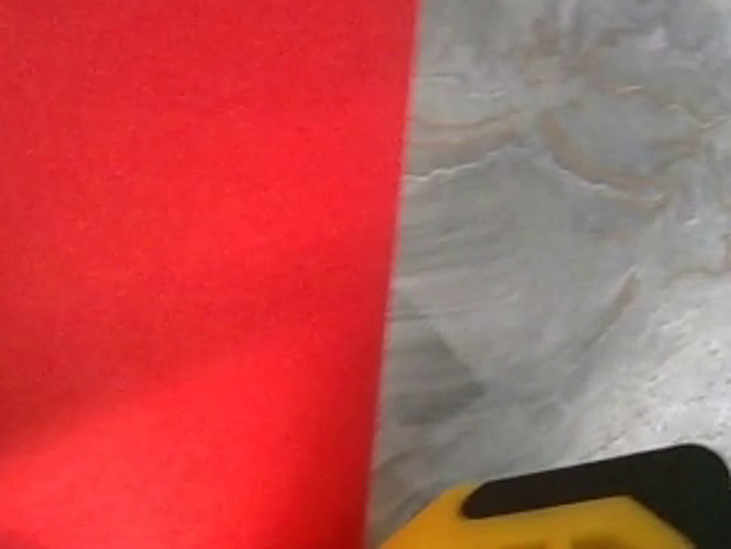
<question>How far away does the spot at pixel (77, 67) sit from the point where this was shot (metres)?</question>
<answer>roughly 0.113 m</answer>
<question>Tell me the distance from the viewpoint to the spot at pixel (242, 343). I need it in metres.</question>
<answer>roughly 0.135 m</answer>
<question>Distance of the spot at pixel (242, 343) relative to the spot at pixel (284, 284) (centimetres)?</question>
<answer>roughly 1.1 cm</answer>
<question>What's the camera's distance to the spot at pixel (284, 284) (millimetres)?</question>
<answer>roughly 139 mm</answer>
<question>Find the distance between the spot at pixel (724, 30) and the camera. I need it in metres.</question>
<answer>roughly 0.222 m</answer>
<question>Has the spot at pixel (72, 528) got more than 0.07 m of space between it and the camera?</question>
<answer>yes</answer>
